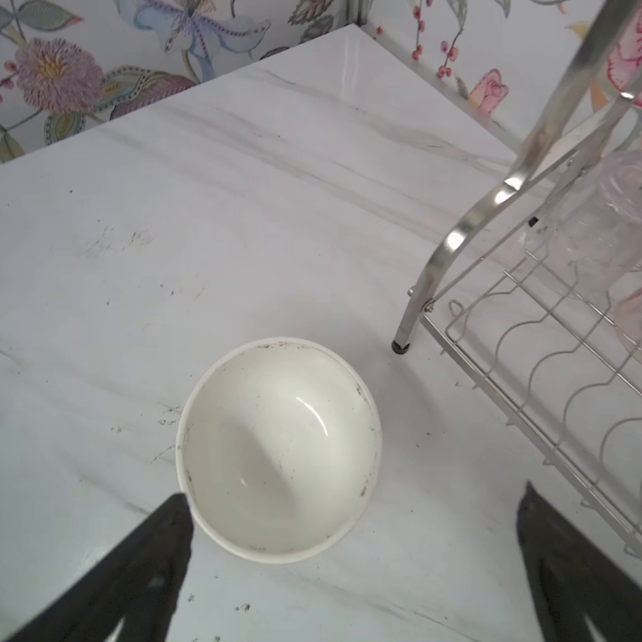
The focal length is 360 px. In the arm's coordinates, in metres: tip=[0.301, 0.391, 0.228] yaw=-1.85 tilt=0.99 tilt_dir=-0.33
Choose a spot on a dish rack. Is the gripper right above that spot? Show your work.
Dish rack: at (532, 340)
Going straight down, the gripper lands at: (331, 520)
Offset right in the picture ≈ 0.200 m
Offset up in the picture ≈ 0.148 m
Picture right, in the arm's axes = (cos(yaw), sin(yaw)) = (cos(-1.85), sin(-1.85)) = (-0.276, -0.961)
Picture up, in the arm's axes = (-sin(yaw), cos(yaw)) = (0.961, -0.276)
Move = offset right × picture right + offset up × picture up = 0.200 × (-0.276, -0.961) + 0.148 × (0.961, -0.276) = (0.087, -0.233) m
Target = tip + move = (0.301, 0.391) + (0.087, -0.233) = (0.388, 0.158) m
Distance to move = √(0.087² + (-0.233)²) = 0.249 m
Lined up (within 0.02 m)? 0.249 ≥ 0.02, so no
